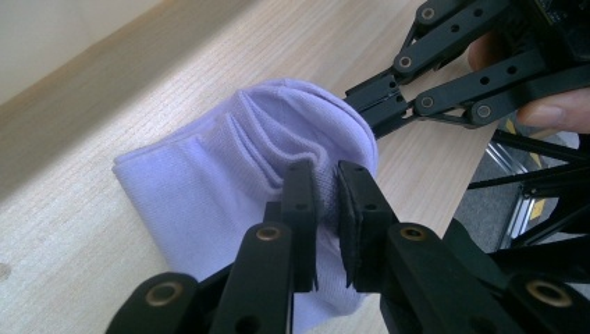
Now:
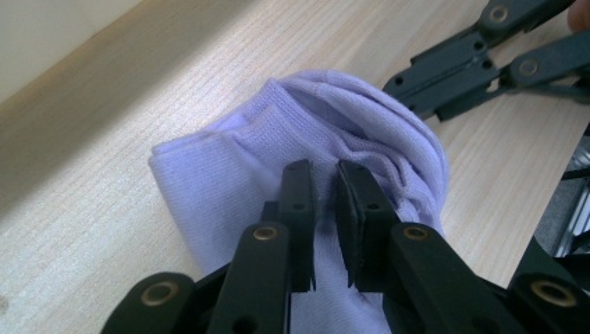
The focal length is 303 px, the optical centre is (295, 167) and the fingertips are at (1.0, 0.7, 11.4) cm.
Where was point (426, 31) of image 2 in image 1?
[368, 54]
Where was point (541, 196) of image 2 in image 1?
[455, 196]
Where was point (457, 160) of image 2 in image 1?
[384, 170]
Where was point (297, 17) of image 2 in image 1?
[263, 38]
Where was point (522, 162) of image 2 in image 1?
[438, 170]
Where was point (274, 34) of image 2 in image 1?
[244, 51]
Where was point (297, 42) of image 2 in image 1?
[262, 58]
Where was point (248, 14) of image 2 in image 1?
[222, 34]
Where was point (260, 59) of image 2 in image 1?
[232, 71]
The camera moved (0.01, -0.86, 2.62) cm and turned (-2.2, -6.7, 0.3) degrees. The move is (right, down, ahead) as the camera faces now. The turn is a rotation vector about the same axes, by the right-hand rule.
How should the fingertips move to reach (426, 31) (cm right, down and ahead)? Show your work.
Match in image 1: (368, 54)
Lens distortion: small, but the shift is too small to rely on once the turn is undone
Estimated depth ≈ 14.9 cm
Right of the camera = (x - centre x) · depth / focal length = (426 - 295) · 14.9 / 303 = 6.4 cm
Down from the camera = (y - centre y) · depth / focal length = (31 - 167) · 14.9 / 303 = -6.7 cm
From the fingertips = (right, down, depth) - fingertips = (6.4, -6.7, 14.9) - (1.0, 0.7, 11.4) = (5.4, -7.4, 3.5) cm
Would the fingertips close on that exact spot? no
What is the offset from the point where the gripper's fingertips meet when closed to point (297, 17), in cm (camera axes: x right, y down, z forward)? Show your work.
Match in image 1: (263, 38)
Lens distortion: small
Without the rotation = (263, 38) rotated by (2.2, 6.7, -0.3) degrees = (298, 25)
Shift in y = 25 - 17 = 8 px, too small to triangulate
Estimated depth ≈ 13.0 cm
Right of the camera = (x - centre x) · depth / focal length = (297 - 295) · 13.0 / 303 = 0.1 cm
Down from the camera = (y - centre y) · depth / focal length = (17 - 167) · 13.0 / 303 = -6.4 cm
From the fingertips = (right, down, depth) - fingertips = (0.1, -6.4, 13.0) - (1.0, 0.7, 11.4) = (-0.9, -7.1, 1.6) cm
Would the fingertips close on that exact spot? no
